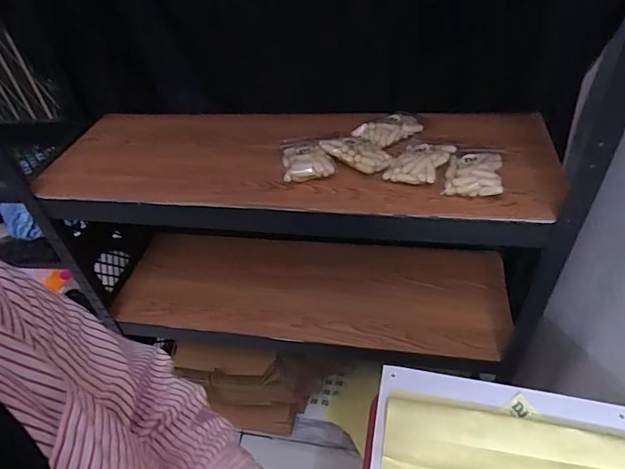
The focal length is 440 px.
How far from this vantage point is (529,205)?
0.64 meters

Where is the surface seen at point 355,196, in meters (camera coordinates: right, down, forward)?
(0.068, -0.061, 0.692)

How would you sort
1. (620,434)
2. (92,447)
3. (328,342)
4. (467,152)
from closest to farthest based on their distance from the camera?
(92,447)
(620,434)
(467,152)
(328,342)

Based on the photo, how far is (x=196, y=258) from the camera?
116.3 centimetres

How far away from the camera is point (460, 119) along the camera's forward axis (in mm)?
823

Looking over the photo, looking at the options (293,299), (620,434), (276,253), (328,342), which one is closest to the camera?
(620,434)

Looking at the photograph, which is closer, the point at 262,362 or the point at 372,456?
the point at 372,456

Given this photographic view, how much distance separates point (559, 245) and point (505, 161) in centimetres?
16.3

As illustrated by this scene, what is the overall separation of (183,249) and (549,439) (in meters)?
0.94

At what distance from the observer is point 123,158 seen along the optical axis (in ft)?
2.81

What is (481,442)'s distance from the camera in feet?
1.86

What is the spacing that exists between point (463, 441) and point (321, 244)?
0.68 meters

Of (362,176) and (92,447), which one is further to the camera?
(362,176)

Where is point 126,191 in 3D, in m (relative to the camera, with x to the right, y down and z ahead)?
(-0.320, -0.074, 0.751)

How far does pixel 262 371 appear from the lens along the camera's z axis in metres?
1.07

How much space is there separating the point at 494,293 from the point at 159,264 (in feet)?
2.71

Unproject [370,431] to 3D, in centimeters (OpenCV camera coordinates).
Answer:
(8.2, 27.6, 61.1)

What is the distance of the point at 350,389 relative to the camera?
1.25 meters

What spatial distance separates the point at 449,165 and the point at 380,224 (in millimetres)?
149

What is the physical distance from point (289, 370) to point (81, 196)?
612mm

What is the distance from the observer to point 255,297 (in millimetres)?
1025

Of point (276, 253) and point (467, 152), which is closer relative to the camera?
point (467, 152)

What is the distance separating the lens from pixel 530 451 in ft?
1.80
